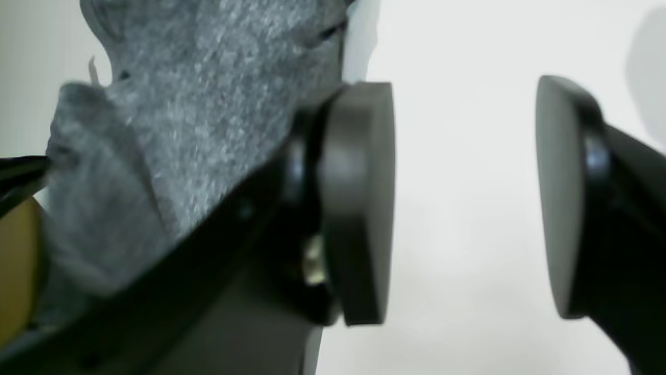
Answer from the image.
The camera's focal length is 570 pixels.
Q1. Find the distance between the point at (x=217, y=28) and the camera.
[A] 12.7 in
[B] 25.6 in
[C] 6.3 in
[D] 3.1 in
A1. A

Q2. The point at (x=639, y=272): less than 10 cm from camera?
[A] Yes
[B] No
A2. A

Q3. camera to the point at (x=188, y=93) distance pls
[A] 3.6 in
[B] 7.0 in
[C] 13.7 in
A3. C

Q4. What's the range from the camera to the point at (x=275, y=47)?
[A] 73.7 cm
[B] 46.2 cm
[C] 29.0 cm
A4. C

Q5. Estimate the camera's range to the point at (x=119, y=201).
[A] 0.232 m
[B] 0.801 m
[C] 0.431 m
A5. C

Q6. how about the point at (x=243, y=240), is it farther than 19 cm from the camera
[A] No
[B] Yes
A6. A

